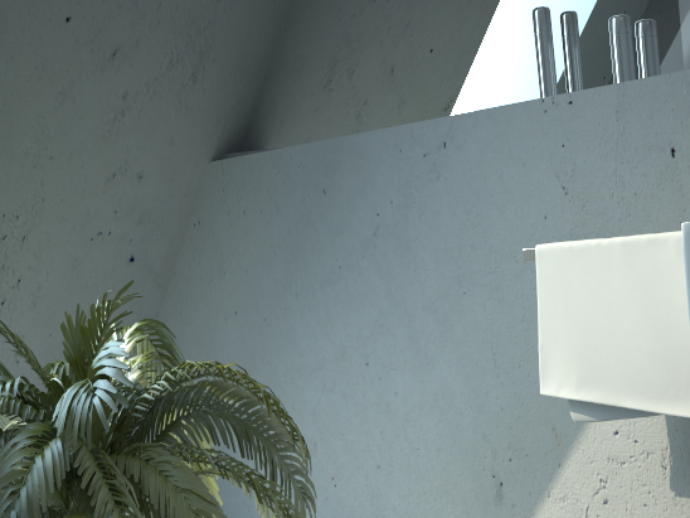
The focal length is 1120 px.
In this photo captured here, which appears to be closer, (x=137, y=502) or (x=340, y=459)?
(x=137, y=502)

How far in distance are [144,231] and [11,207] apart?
52 centimetres

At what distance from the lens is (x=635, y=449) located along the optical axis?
8.80 feet

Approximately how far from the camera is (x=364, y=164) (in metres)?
3.19

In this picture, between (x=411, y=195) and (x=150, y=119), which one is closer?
(x=411, y=195)

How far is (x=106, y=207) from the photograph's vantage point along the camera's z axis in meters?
3.43

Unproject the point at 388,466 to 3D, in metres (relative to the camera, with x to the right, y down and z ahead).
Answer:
(0.13, 0.61, 3.23)

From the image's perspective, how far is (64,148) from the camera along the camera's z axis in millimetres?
3191

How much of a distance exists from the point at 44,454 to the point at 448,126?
54.4 inches

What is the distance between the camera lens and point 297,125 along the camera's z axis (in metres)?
3.52

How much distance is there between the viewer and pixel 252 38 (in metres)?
3.45

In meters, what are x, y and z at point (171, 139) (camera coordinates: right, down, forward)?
(-0.53, -0.36, 3.46)

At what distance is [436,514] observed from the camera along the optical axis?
10.2 ft

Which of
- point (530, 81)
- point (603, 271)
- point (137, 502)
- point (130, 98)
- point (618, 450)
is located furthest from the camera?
point (130, 98)

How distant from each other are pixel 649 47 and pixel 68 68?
1.51m

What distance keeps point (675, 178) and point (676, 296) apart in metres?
0.33

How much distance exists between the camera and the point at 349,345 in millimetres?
3289

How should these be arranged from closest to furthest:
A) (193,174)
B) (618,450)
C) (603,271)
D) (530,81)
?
(603,271), (618,450), (530,81), (193,174)

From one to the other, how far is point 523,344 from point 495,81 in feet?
2.33

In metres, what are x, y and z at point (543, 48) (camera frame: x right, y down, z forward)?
(0.49, -0.52, 2.80)

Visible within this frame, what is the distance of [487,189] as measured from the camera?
9.55ft

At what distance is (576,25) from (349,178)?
78 cm

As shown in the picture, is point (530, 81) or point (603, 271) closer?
point (603, 271)
